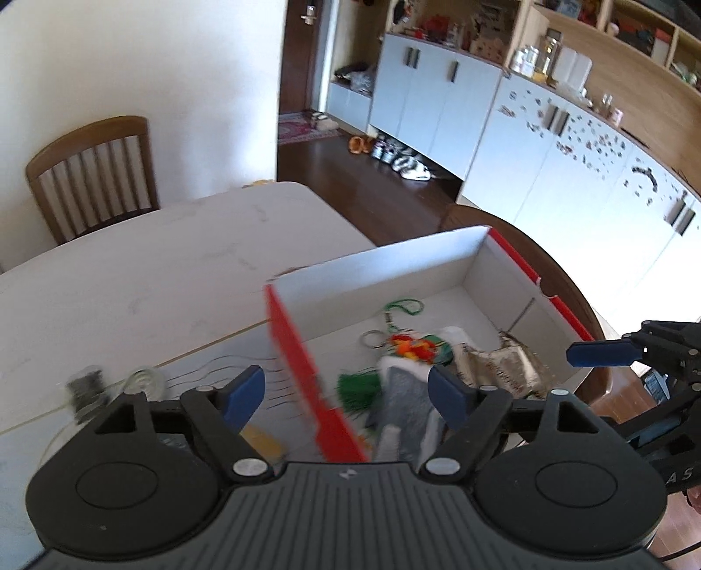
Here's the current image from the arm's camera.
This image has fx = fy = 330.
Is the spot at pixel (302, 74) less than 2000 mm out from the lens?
No
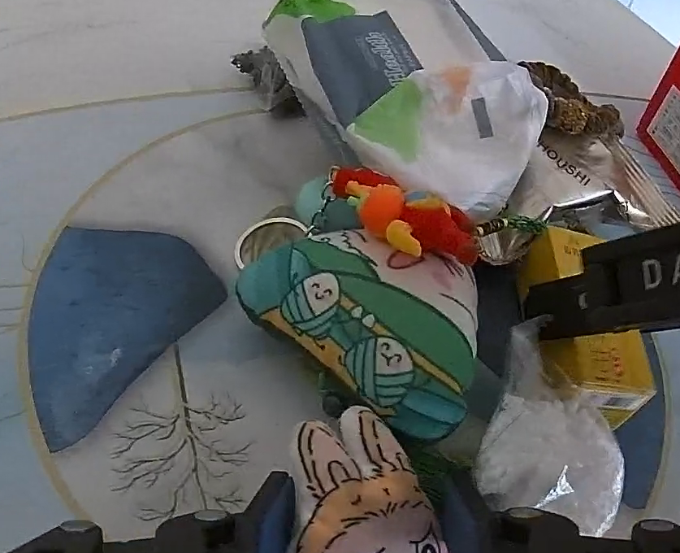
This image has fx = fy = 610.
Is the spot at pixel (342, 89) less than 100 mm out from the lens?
No
